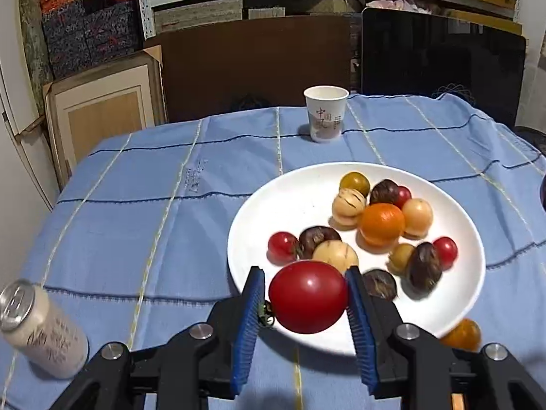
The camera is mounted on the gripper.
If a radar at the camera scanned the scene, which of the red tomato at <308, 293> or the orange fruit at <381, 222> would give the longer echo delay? The orange fruit.
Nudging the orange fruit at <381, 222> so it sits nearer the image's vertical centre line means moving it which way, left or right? Left.
